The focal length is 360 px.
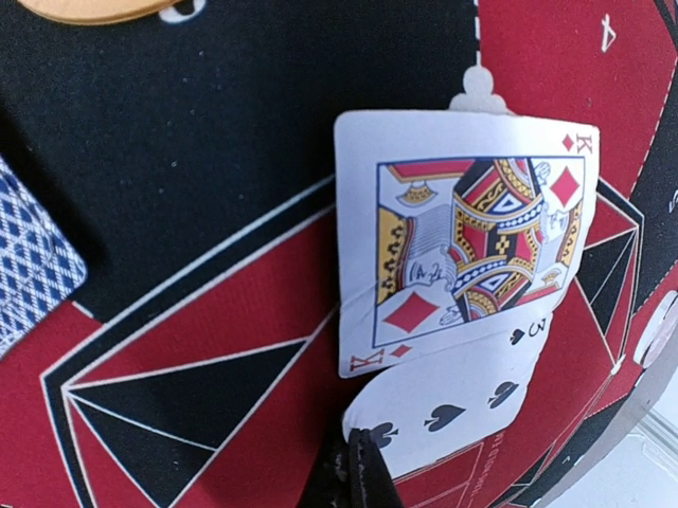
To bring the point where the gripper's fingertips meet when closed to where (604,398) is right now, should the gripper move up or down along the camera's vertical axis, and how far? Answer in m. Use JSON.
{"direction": "down", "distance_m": 0.049}

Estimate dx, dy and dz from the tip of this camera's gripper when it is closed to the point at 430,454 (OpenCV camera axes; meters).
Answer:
(0.031, 0.021, 0.025)

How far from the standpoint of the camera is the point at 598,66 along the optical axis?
3.06 inches

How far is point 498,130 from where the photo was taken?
0.071m

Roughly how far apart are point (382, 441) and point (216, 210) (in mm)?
86

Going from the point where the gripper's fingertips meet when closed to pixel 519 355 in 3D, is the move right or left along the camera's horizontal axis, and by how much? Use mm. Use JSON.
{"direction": "right", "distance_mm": 59}

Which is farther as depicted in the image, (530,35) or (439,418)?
(439,418)

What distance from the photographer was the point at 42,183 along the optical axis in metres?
0.045

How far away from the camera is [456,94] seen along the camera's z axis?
66 mm

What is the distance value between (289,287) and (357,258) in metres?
0.014

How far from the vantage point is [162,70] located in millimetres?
47

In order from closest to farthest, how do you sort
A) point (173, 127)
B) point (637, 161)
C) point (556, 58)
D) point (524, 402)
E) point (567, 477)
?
point (173, 127) < point (556, 58) < point (637, 161) < point (524, 402) < point (567, 477)

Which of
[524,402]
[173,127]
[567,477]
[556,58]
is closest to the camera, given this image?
[173,127]

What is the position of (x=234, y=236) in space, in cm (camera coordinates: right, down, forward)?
(-1.9, -0.3, 6.2)

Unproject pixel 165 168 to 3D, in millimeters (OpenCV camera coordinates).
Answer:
(-29, -13, 53)

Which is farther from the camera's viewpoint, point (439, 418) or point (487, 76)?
point (439, 418)

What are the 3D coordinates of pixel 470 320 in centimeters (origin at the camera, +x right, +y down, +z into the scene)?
(3.3, 1.8, 8.9)

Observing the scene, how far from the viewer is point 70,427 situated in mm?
62

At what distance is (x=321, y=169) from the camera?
0.206 feet

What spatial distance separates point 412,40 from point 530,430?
0.582ft

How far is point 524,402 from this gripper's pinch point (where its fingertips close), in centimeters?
8.6

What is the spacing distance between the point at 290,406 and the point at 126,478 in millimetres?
55

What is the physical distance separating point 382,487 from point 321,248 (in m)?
0.051

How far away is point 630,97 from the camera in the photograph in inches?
3.49

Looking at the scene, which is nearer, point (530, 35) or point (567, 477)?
point (530, 35)

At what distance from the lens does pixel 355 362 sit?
0.272 ft

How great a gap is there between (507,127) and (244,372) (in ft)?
0.262
